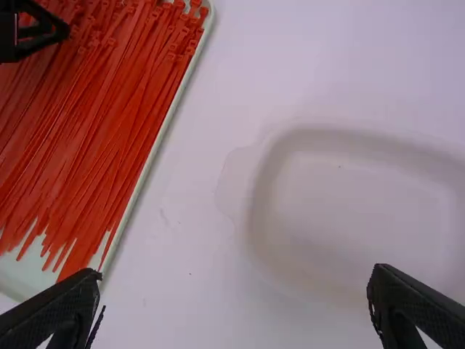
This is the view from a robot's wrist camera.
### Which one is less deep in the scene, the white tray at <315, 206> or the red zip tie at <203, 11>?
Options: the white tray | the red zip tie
the white tray

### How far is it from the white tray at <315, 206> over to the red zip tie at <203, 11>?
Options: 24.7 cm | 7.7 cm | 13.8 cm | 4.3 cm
24.7 cm

